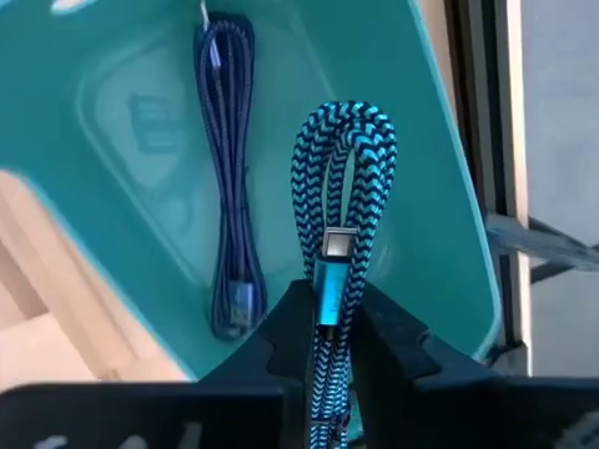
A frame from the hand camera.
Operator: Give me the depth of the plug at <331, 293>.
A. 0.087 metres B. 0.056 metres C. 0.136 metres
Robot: A. 0.087 metres
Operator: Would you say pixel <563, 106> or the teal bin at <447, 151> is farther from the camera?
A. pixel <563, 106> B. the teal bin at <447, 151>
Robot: A. pixel <563, 106>
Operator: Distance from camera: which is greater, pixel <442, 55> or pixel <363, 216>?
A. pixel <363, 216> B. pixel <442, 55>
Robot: B. pixel <442, 55>
